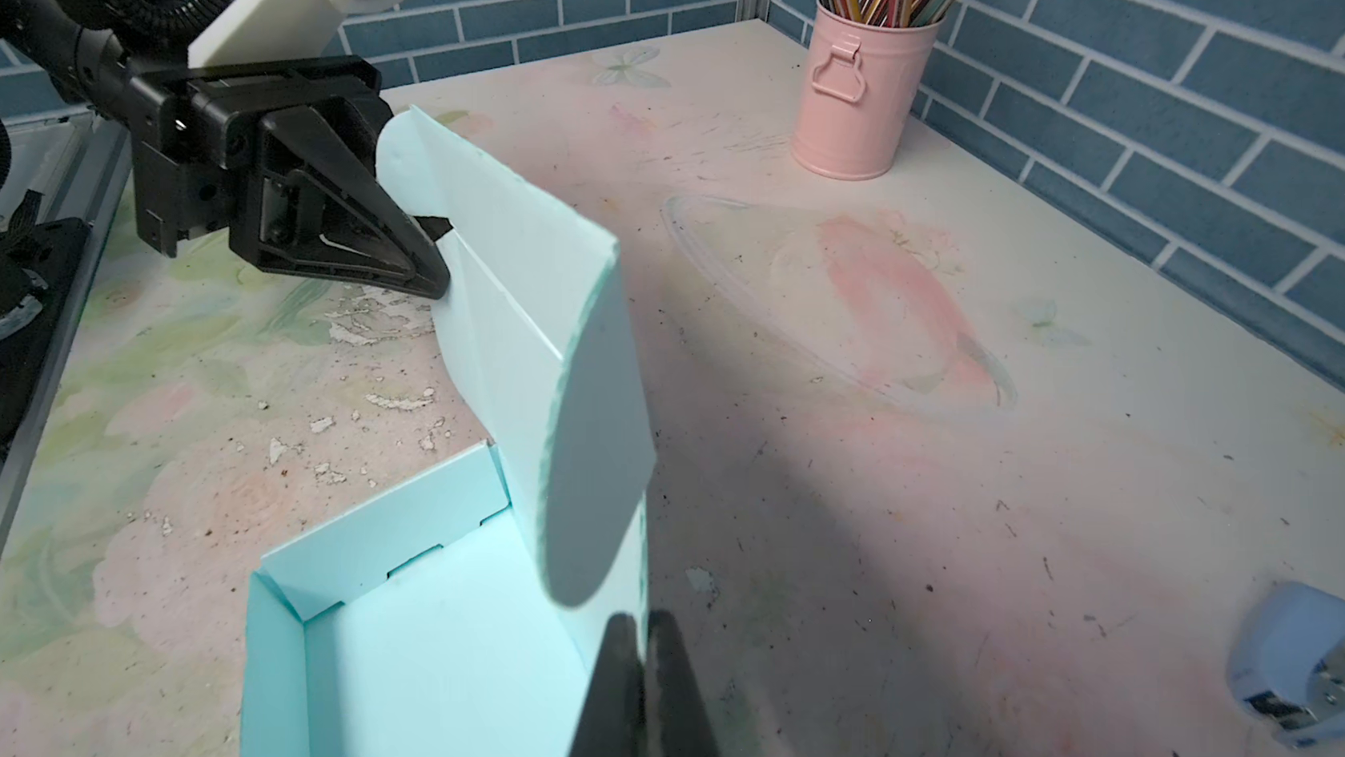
width of the pink pencil cup	8 cm
camera proximity the pink pencil cup vs the paper box	The paper box
